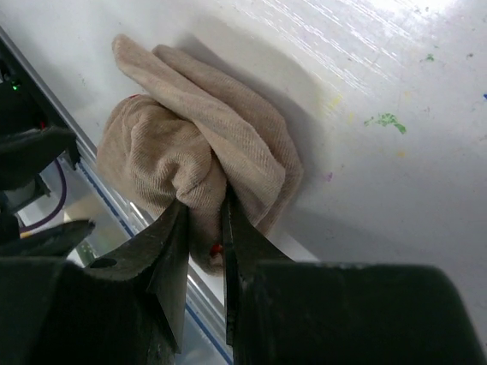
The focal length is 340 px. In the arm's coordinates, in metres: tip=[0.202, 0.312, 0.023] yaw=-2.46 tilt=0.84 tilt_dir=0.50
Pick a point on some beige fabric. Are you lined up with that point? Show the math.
Beige fabric: pixel (157, 158)
Going straight down, the gripper lands at: (231, 183)
Offset right in the picture ≈ -0.009 m
Offset up in the picture ≈ 0.028 m
Picture right, in the arm's axes = (cos(yaw), sin(yaw)) = (cos(-2.46), sin(-2.46)) = (-0.777, -0.630)
Picture up, in the arm's axes = (-sin(yaw), cos(yaw)) = (0.630, -0.777)
Move = offset right × picture right + offset up × picture up = -0.009 × (-0.777, -0.630) + 0.028 × (0.630, -0.777) = (0.025, -0.016) m
New position = tip + move = (0.202, 0.312) + (0.025, -0.016) = (0.227, 0.296) m
Length of the move = √(0.025² + (-0.016)²) = 0.030 m
Lined up (within 0.02 m)? 0.030 ≥ 0.02, so no
